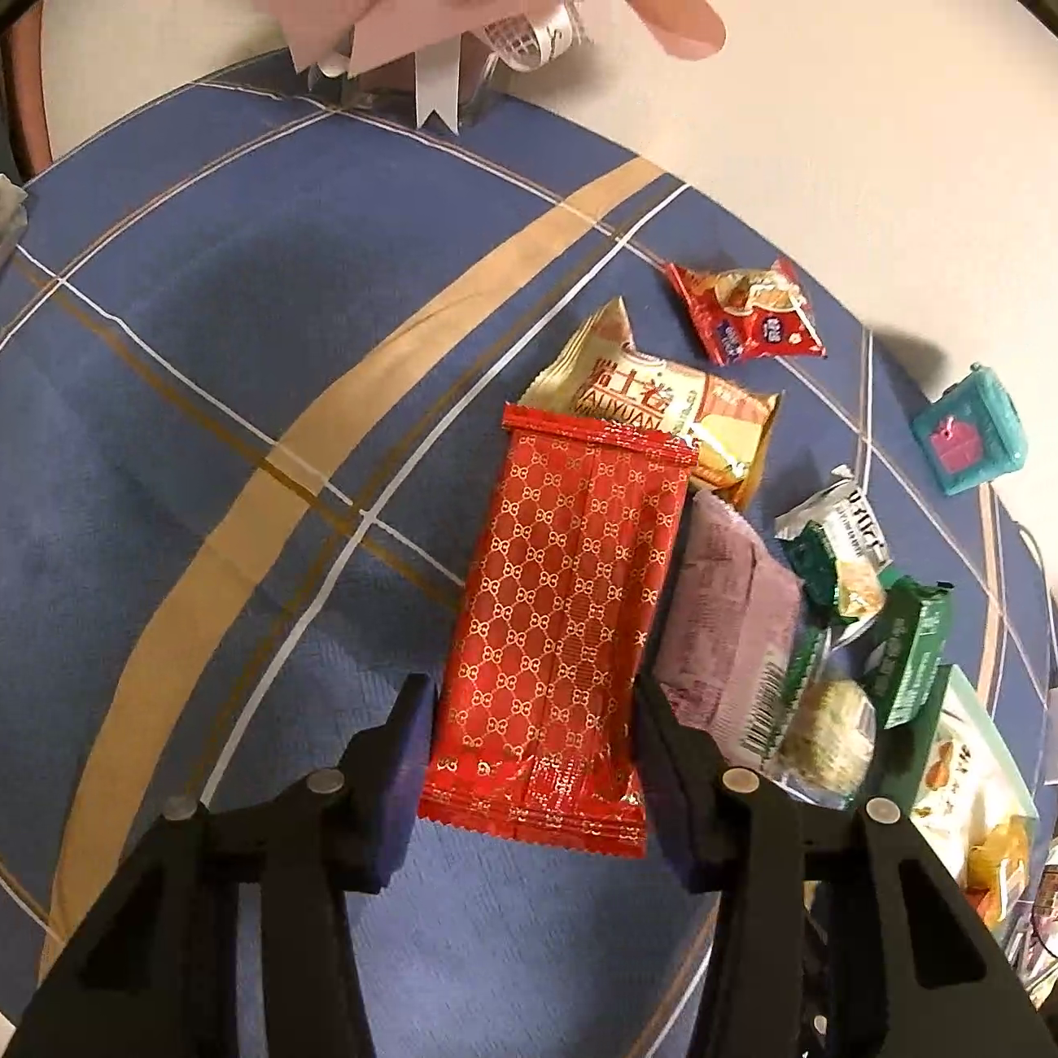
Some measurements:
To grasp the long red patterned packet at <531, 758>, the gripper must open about 44 mm.
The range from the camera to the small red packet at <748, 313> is 219 mm.
